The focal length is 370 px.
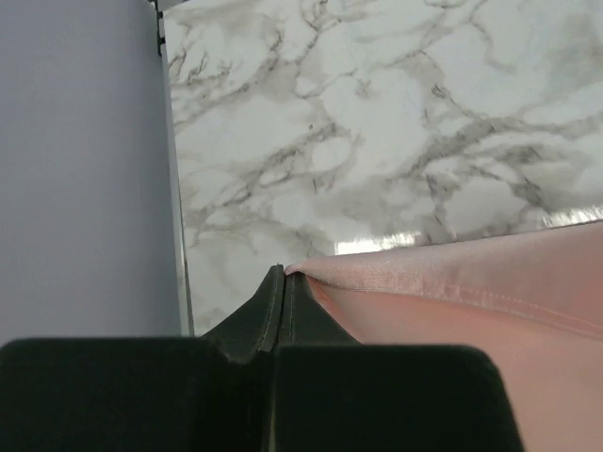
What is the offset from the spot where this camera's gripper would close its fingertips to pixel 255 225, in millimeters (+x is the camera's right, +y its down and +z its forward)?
(-37, -23, 187)

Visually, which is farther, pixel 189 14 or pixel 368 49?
pixel 189 14

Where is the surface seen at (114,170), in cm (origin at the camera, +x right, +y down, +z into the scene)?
(-17.8, -5.6, 34.4)

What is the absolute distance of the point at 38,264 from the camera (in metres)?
0.27

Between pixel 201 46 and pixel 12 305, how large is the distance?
0.911 ft

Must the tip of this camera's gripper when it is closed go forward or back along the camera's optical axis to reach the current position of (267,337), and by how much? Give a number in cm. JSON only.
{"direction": "back", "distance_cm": 6.9}

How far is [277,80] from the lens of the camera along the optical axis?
0.34 m

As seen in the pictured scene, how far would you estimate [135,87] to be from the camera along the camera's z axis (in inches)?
14.98

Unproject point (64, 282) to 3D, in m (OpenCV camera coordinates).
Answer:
(-0.188, 0.041, 0.286)

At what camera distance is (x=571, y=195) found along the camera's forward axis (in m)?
0.26

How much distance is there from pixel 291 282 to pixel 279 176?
0.22 m

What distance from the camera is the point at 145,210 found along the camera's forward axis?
0.37 m

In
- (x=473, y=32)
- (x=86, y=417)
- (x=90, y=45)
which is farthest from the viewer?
(x=90, y=45)

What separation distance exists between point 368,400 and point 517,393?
28.7 centimetres

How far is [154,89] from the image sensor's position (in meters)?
0.41

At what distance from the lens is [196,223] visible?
0.36 m

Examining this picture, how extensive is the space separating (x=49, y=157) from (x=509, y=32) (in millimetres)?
367

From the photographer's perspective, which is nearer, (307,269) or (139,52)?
(307,269)

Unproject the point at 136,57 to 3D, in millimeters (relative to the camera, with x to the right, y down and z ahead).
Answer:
(-178, -183, 387)

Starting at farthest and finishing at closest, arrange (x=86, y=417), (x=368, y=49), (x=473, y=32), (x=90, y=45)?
(x=90, y=45)
(x=368, y=49)
(x=473, y=32)
(x=86, y=417)

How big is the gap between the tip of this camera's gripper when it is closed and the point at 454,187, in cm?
19.0

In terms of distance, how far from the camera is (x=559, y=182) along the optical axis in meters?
0.26

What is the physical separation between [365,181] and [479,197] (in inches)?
3.47

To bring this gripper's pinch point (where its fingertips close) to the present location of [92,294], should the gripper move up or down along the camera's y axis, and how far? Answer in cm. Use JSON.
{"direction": "down", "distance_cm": 3.5}

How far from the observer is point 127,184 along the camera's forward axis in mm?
357

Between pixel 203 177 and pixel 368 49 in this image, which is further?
pixel 203 177

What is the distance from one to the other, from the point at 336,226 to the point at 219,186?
0.12 metres
